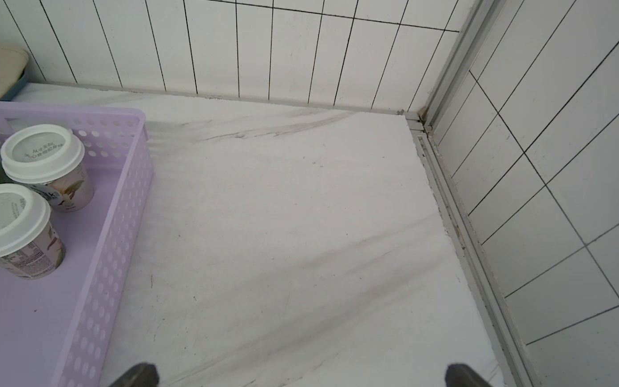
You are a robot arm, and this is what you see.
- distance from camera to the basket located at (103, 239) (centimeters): 25.7
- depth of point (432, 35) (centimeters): 52.2
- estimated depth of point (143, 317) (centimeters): 29.6
